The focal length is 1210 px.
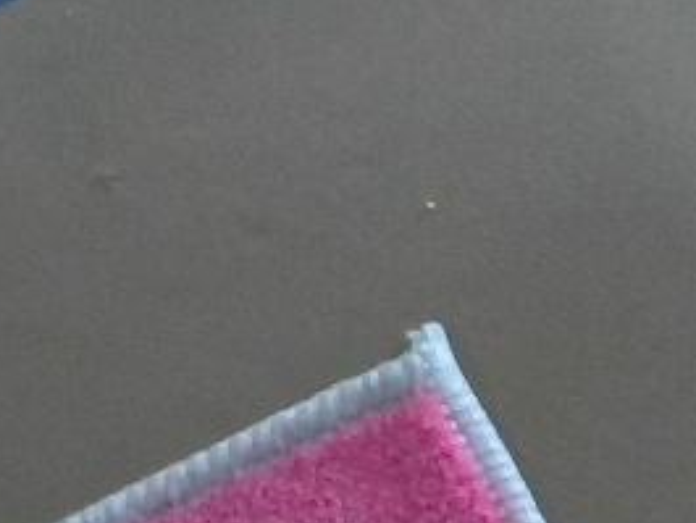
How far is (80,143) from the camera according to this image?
0.21 meters

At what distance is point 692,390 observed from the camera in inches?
7.92

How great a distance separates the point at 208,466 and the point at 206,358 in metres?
0.02

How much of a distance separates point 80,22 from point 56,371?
62 millimetres

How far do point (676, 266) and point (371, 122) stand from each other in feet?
0.18

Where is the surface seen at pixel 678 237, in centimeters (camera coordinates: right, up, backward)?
(5.5, 0.4, -20.2)

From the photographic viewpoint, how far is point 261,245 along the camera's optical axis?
21.0cm

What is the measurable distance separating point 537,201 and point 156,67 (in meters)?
0.07

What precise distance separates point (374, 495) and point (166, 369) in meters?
0.04

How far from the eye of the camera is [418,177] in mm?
207

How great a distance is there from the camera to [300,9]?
210 mm

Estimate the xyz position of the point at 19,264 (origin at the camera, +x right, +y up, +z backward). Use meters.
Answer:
(-0.058, 0.000, -0.215)

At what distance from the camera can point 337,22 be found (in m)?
0.21

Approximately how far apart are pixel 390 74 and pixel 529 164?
2.8 cm

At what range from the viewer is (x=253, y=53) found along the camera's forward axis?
8.29 inches

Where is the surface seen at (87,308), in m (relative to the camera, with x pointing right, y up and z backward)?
(-0.045, -0.008, -0.214)

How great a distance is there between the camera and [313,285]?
0.685 ft

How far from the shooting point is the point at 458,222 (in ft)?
0.68
